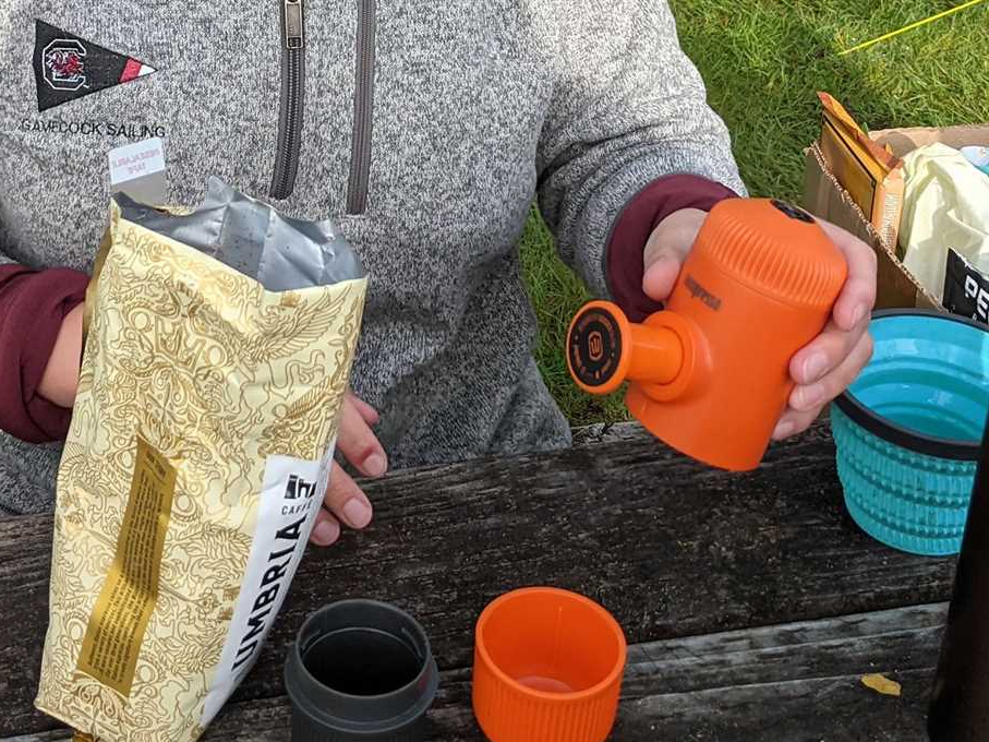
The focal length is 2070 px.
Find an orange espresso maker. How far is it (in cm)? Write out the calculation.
Position in the image: (720, 333)
Edge pixels: (639, 419), (817, 226)
Apparent span = sqrt((817 - 639)^2 + (419 - 226)^2) = 263 px
Physical span: about 11.5 cm
Distance from the camera = focal length * physical span / apparent span = 2070 * 11.5 / 263 = 90.5 cm
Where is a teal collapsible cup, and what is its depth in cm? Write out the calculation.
Position in the image: (915, 428)
Edge pixels: (895, 548), (935, 313)
Apparent span = sqrt((935 - 895)^2 + (548 - 313)^2) = 238 px
Physical span: about 11.7 cm
Distance from the camera = focal length * physical span / apparent span = 2070 * 11.7 / 238 = 101.8 cm
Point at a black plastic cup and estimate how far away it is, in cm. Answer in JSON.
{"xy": [360, 698], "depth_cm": 84.2}
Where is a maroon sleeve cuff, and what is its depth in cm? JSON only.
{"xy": [11, 349], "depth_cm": 96.0}
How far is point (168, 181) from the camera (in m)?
1.076
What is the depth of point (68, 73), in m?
1.045
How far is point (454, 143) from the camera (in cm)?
112.2
